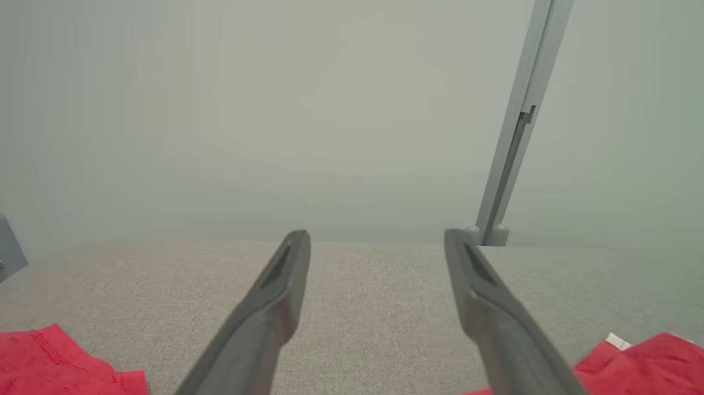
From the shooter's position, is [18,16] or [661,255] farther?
[18,16]

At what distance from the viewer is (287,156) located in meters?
0.662

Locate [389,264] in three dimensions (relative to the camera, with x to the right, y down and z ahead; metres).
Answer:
(0.044, 0.077, 0.383)

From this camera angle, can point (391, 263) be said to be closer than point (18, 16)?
Yes

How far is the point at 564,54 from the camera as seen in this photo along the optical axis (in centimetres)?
59.4

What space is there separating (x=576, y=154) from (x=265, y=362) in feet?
2.591

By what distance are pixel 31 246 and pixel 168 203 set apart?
0.317 m

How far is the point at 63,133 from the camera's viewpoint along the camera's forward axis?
0.633 metres

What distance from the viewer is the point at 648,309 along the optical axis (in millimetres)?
316

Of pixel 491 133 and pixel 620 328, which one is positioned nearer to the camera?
pixel 620 328

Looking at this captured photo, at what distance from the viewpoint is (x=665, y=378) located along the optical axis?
0.198 m

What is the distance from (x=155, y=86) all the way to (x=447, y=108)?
50.5 centimetres

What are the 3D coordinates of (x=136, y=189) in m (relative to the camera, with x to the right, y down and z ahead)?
(-0.408, -0.015, 0.682)

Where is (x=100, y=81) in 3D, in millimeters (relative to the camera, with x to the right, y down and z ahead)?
(-412, -190, 597)

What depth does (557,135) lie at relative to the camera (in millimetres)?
660

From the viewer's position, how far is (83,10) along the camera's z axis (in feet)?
1.801

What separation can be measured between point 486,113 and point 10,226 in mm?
968

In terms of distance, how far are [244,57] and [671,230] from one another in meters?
1.028

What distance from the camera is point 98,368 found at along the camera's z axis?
0.782ft

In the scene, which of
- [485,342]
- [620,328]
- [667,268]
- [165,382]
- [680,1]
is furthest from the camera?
[680,1]

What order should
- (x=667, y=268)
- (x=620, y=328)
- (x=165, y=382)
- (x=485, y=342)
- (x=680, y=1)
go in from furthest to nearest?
(x=680, y=1) → (x=667, y=268) → (x=620, y=328) → (x=165, y=382) → (x=485, y=342)

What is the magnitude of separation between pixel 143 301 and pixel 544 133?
707 mm

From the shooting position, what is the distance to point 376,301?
1.042 ft
